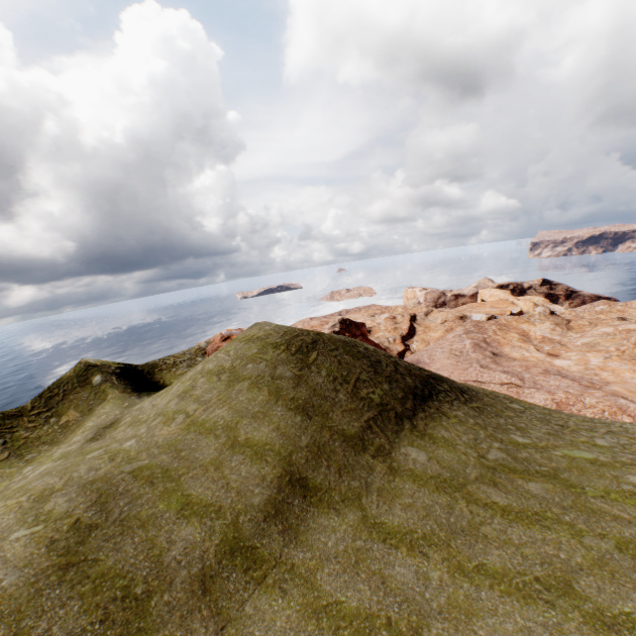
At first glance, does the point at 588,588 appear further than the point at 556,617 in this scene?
Yes

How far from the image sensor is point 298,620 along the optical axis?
8100 millimetres

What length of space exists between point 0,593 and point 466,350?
42421 mm

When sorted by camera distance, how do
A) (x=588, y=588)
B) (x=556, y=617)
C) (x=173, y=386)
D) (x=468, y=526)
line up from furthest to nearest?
(x=173, y=386), (x=468, y=526), (x=588, y=588), (x=556, y=617)

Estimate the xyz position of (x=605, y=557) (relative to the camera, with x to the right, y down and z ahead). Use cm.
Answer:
(811, 681, 911)

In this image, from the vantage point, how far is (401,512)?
1133 centimetres

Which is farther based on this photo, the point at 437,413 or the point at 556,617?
the point at 437,413

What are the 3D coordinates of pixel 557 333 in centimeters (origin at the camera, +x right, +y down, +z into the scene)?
(3387, 241, 4562)

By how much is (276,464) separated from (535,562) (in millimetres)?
8672

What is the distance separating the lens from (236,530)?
10413 mm

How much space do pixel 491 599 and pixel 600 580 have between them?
2.99 metres

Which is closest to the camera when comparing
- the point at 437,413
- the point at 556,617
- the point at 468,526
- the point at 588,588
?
the point at 556,617

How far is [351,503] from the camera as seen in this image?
11468 mm

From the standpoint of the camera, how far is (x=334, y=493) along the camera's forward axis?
1194 centimetres

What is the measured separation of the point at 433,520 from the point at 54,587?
11.1 m

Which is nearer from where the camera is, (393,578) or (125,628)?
(125,628)

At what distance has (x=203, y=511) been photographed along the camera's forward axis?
431 inches

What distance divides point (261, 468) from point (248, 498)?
1.24 m

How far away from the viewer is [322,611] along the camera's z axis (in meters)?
8.26

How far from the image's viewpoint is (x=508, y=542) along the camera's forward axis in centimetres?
998

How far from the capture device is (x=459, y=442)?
15.4 m

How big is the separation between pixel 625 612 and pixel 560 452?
358 inches

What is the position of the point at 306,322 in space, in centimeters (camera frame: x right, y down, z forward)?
(-240, 123, 6687)
